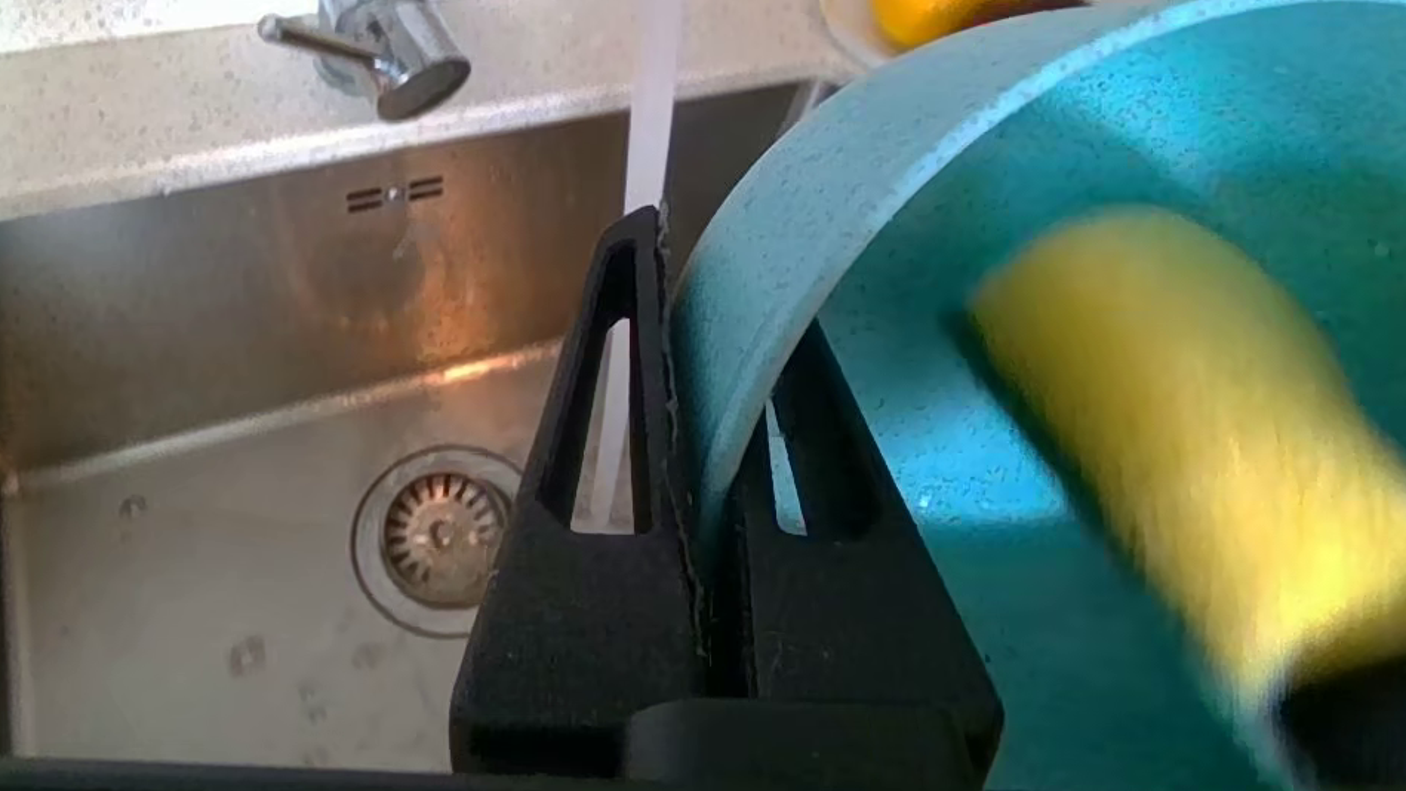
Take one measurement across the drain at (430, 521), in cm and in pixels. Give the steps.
Real size ≈ 10.7 cm
Endpoints: (398, 622), (454, 447)
Apparent size = √((454 - 398)² + (622 - 447)²) = 184 px
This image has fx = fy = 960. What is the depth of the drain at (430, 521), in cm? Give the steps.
Distance from the camera = focal length × real size / apparent size = 960 × 10.7 / 184 = 55.8 cm
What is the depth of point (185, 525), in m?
0.543
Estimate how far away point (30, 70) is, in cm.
44.6
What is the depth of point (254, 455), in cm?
56.9
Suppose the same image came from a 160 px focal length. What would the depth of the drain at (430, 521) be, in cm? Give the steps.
Distance from the camera = focal length × real size / apparent size = 160 × 10.7 / 184 = 9.3 cm
